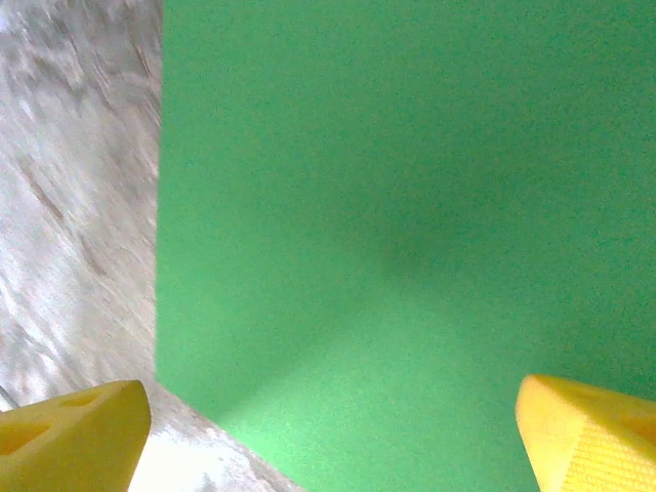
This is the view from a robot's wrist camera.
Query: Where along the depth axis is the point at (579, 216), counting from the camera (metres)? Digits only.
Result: 0.092
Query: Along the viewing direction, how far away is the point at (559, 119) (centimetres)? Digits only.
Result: 9.2
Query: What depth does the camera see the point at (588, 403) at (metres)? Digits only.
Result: 0.075
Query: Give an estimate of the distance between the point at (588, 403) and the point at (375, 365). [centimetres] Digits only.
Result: 6.6
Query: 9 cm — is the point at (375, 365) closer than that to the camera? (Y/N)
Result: N
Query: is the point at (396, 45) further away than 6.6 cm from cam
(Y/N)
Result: Y
